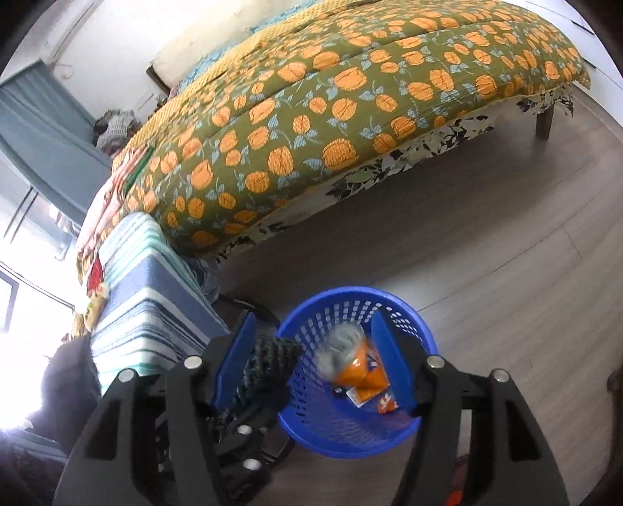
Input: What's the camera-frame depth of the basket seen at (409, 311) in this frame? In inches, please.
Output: 11.4
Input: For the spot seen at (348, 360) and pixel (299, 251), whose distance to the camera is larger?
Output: pixel (299, 251)
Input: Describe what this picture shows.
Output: A gripper with blue-padded fingers is held over a blue plastic basket on a wood-look floor, beside a bed with a green cover patterned with orange flowers.
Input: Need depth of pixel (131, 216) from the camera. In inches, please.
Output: 15.8
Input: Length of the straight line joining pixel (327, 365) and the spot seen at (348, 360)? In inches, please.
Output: 1.7
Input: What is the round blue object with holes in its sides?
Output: It is a plastic basket with some rubbish in it.
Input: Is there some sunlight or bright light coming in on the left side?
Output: Yes, there is.
